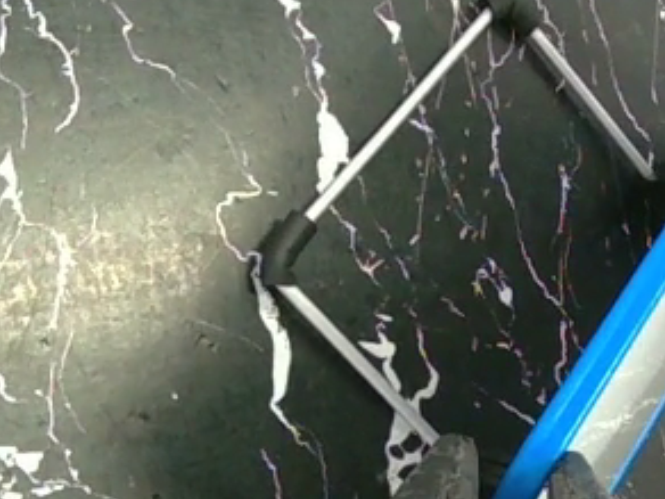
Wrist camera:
Point 547,115 lies at roughly 38.8 centimeters from the camera.
Point 126,311 lies at roughly 30.8 centimeters from the camera.
Point 638,7 lies at roughly 41.9 centimeters from the camera.
Point 263,349 lies at roughly 32.3 centimeters from the camera.
Point 247,272 lies at roughly 32.6 centimeters from the camera.
Point 590,422 lies at roughly 14.8 centimeters from the camera.
